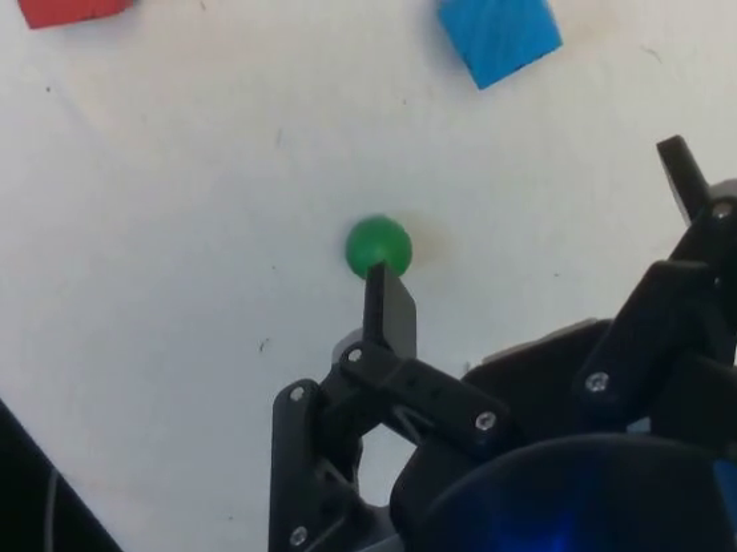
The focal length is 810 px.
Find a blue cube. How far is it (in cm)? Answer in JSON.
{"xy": [500, 35], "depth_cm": 41.5}
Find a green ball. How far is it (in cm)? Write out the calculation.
Pixel: (379, 246)
Endpoints: (344, 248), (412, 243)
Apparent size = sqrt((412 - 344)^2 + (248 - 243)^2) = 68 px
True size: about 4.4 cm
Distance from the camera = focal length * true size / apparent size = 810 * 4.4 / 68 = 52.4 cm
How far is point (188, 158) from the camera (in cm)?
51.8
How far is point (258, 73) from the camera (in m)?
0.483
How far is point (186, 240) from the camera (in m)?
0.556
